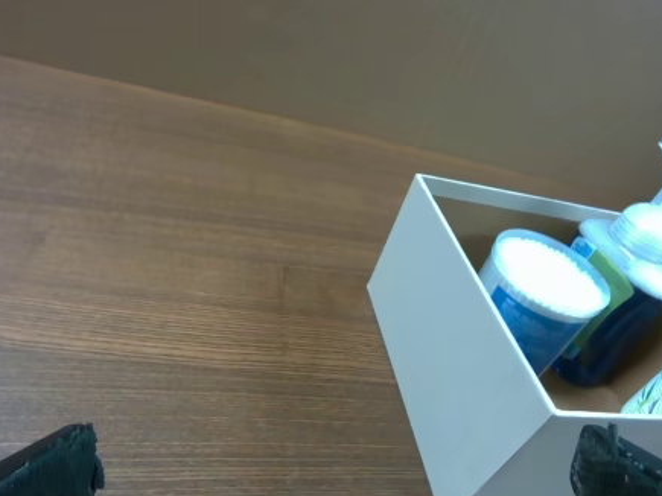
Find a jar. Give the pixel, then the depth in inches.
(544, 297), 11.8 inches
Where in the image can you see any container?
(461, 365)
